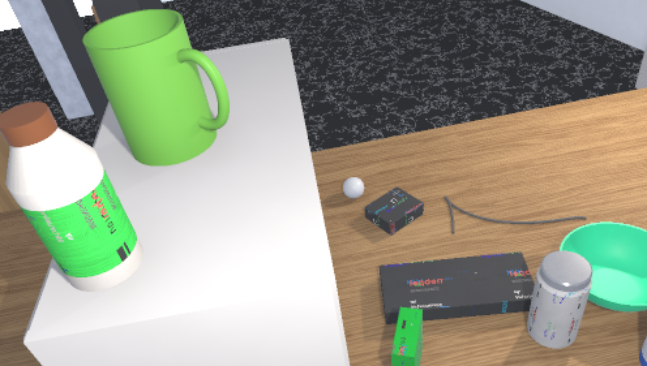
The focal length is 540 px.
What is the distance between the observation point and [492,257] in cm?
82.1

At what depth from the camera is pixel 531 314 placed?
0.710m

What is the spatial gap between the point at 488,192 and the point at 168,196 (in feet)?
2.220

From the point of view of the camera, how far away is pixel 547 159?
103.7 centimetres

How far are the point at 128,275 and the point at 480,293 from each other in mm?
535

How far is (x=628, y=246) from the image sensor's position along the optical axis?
2.641ft

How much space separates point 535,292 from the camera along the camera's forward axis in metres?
0.685

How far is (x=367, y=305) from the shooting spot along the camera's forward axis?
81.3cm

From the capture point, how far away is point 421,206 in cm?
94.5

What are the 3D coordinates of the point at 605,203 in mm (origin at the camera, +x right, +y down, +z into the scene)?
(485, 36, 921)

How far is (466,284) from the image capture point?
78.5 cm

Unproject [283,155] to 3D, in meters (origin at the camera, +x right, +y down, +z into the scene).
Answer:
(-0.036, -0.024, 0.490)
